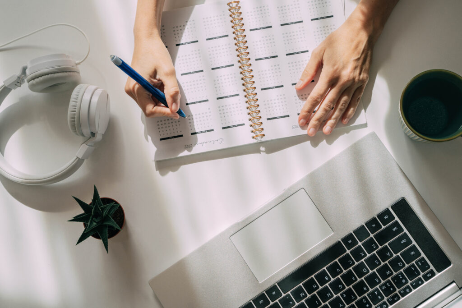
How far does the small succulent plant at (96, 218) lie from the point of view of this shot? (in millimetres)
475 millimetres
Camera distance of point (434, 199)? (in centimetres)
49.7 centimetres
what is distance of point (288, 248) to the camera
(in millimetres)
491 millimetres
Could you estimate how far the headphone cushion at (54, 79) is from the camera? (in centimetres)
49.5 centimetres
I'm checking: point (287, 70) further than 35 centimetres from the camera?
yes
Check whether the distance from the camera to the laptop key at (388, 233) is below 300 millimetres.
no
